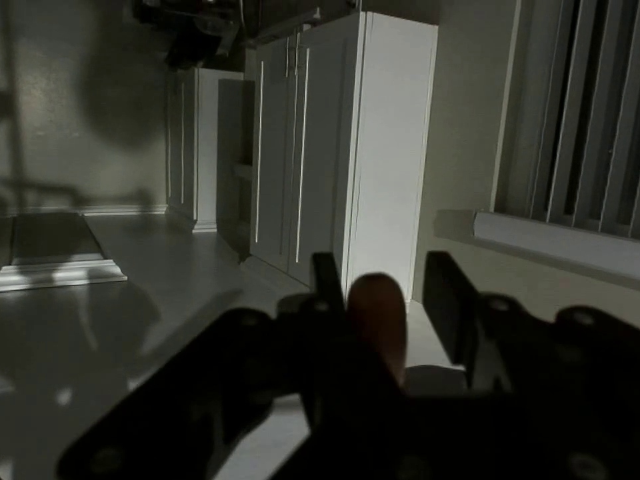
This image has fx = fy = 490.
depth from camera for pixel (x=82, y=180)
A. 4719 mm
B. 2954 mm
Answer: B.
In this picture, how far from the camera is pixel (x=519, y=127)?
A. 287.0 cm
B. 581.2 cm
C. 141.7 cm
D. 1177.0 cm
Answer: C.
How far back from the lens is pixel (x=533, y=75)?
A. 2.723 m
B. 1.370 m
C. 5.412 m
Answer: B.
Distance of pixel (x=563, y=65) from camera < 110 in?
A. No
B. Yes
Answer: B.
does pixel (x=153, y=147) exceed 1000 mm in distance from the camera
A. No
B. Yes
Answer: B.
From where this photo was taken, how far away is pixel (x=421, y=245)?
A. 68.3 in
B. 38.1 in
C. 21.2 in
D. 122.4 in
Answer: A.
